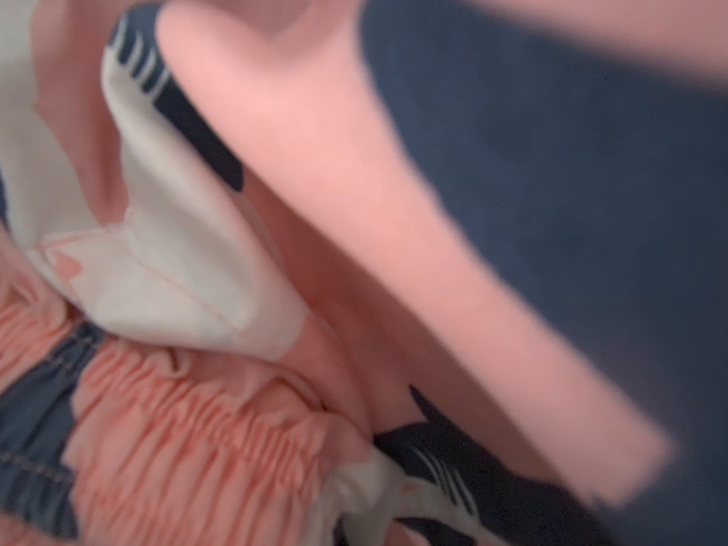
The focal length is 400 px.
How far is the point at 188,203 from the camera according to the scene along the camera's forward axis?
61mm

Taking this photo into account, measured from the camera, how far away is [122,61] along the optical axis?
0.059 meters

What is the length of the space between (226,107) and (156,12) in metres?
0.019

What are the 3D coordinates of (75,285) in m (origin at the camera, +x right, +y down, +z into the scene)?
(-0.048, 0.002, 0.060)

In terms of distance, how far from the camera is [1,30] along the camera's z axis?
6.1 centimetres

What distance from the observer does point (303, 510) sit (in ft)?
0.219

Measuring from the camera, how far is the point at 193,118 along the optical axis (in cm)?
6.0

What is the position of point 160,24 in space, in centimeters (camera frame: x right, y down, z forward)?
(-3.1, -3.5, 5.7)

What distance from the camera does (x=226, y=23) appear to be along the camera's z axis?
0.059 metres

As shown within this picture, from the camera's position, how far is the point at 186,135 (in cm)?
6.1

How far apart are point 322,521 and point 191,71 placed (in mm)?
72

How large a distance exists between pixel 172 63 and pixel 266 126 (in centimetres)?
1.8

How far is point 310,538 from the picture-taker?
6.6cm

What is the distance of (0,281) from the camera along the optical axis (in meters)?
0.058

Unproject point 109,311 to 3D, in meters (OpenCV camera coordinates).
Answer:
(-0.043, 0.006, 0.062)
